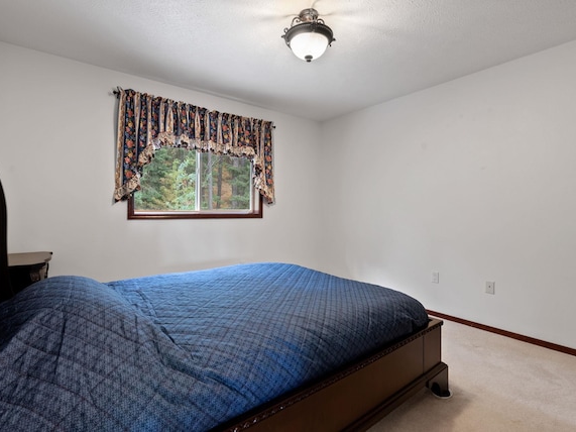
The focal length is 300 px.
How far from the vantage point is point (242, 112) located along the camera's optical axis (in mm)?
3601

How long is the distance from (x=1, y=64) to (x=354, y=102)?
3.31 meters

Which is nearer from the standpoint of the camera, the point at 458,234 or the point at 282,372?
the point at 282,372

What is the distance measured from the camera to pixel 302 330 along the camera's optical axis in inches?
46.9

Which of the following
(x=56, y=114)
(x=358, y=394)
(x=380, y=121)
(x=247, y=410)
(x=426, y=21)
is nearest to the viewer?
(x=247, y=410)

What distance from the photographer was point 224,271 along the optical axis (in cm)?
230

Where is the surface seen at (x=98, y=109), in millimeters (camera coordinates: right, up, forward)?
(-1731, 970, 2709)

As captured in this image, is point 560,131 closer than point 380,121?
Yes

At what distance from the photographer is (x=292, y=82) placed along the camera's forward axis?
303 cm

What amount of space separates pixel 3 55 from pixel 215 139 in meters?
1.79

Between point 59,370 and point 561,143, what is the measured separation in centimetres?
332

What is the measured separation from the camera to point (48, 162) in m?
2.50

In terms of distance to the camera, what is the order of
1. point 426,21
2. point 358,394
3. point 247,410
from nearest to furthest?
point 247,410
point 358,394
point 426,21

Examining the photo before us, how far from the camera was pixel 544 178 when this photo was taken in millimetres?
2453

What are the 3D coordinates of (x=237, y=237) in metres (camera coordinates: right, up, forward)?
(-0.60, -0.26, 3.56)

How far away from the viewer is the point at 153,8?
6.31 feet

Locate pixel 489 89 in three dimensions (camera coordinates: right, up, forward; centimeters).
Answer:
(185, 116, 276)

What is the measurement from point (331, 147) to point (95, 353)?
12.7ft

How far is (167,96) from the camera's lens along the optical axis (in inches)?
121

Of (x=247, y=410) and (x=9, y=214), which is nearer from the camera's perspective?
(x=247, y=410)

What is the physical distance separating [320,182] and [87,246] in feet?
9.73

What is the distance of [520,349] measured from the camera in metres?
2.36

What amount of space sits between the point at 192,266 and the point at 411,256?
2.41m
